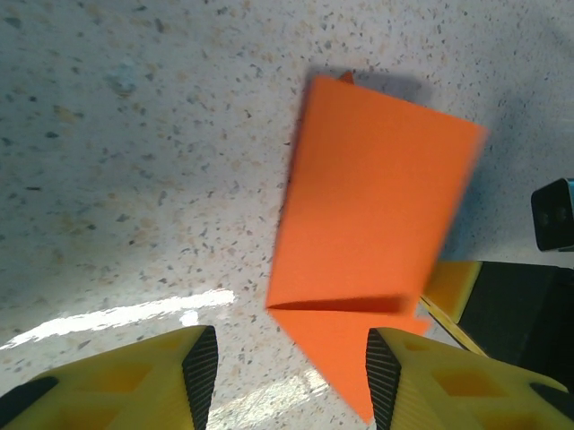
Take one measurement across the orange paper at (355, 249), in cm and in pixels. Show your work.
True span ≈ 14.4 cm
Endpoints: (319, 371), (401, 101)
Span in the image = √((401 − 319)² + (371 − 101)²) = 282 px
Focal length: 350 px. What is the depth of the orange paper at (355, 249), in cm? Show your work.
Depth = focal length × true span / span in the image = 350 × 14.4 / 282 = 17.9 cm
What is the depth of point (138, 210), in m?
0.111
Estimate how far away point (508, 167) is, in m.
0.286
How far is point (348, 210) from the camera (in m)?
0.162
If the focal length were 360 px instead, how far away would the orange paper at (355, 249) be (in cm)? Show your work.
Depth = focal length × true span / span in the image = 360 × 14.4 / 282 = 18.4 cm
